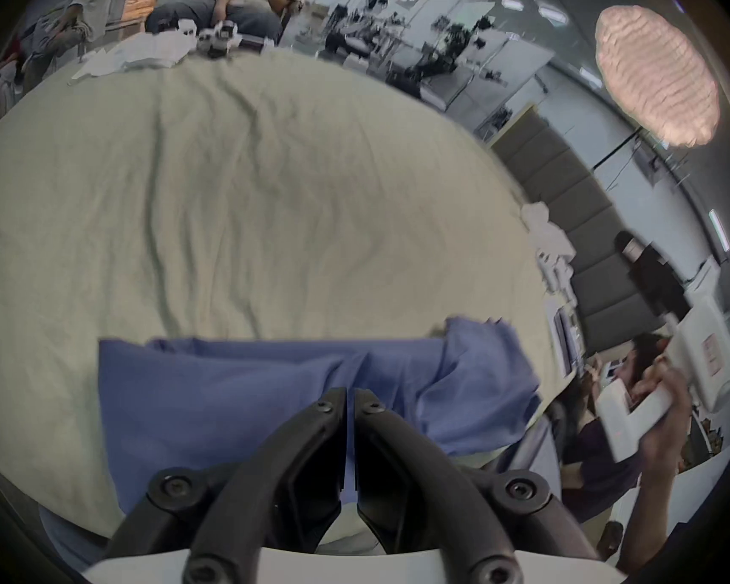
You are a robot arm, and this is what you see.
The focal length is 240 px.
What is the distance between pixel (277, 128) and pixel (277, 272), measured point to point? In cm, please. 23.8
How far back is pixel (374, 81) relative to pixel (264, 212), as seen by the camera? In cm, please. 44.9
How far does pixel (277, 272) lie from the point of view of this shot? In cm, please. 20.0
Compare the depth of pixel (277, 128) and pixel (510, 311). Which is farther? pixel (510, 311)
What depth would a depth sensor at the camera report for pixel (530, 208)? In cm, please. 71.0
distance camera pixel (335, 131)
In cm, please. 34.4
